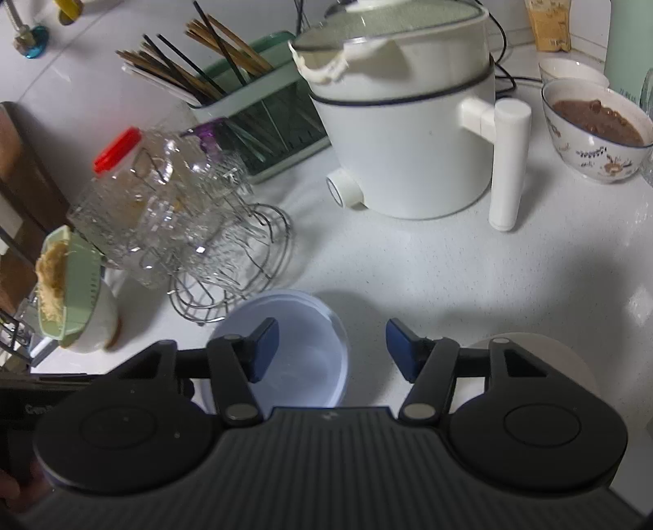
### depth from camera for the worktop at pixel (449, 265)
Roughly 24.3 cm.

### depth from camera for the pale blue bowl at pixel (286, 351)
Roughly 24.0 cm.

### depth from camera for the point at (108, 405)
Roughly 4.6 cm.

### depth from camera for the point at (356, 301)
Roughly 25.3 cm.

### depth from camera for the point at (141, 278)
Roughly 34.0 cm.

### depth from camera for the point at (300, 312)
Roughly 22.6 cm.

